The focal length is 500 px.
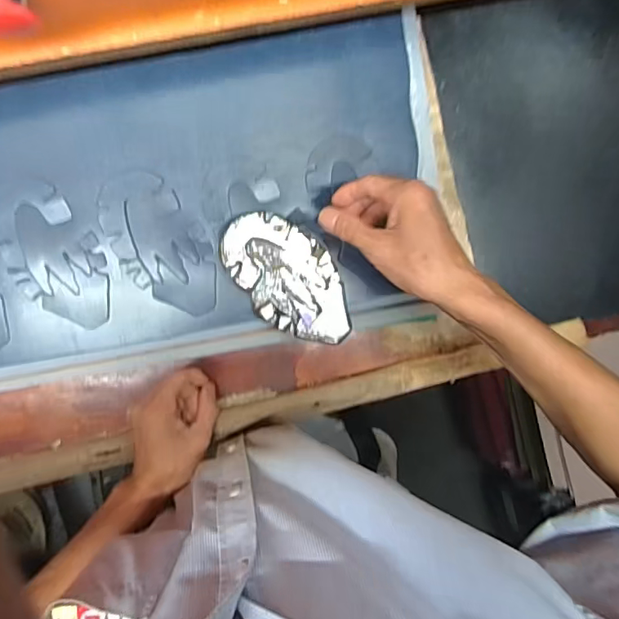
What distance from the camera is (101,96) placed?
47.9 centimetres

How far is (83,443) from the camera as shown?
56.2 cm

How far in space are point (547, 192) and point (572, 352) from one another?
0.915 ft

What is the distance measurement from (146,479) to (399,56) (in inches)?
19.44

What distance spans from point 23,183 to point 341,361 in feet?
1.238

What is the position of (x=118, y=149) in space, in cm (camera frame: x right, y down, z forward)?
(-18.6, -15.5, 49.0)

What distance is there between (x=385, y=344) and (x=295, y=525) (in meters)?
0.286

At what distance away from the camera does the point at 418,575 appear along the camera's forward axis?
0.299m

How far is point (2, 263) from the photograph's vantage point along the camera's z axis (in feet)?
1.618

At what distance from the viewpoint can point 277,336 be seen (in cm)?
58.3

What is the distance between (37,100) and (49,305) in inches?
7.69

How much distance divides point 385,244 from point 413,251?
2.5cm

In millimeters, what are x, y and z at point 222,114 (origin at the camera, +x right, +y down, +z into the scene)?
(-85, -191, 494)

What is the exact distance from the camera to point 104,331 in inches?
20.01

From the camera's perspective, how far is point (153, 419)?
49.3 cm

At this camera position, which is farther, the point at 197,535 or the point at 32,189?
the point at 32,189

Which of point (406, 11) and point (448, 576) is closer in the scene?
point (448, 576)

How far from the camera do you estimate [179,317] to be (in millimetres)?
519

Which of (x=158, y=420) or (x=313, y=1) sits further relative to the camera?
(x=158, y=420)

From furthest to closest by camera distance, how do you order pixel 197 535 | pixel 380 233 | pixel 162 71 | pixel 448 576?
pixel 162 71 → pixel 380 233 → pixel 197 535 → pixel 448 576

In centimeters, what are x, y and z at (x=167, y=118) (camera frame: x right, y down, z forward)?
(-13.7, -18.4, 48.8)

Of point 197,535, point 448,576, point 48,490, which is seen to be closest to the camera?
point 448,576

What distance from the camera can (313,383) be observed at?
1.904 feet
